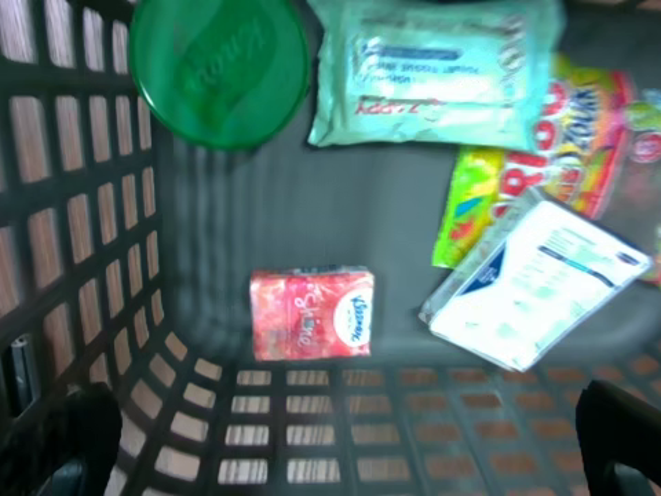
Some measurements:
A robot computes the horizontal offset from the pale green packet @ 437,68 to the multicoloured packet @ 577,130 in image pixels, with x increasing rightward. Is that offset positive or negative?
Positive
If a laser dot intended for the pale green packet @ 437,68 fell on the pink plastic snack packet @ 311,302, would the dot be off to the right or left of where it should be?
Left
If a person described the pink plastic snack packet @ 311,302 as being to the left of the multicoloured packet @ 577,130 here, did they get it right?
Yes
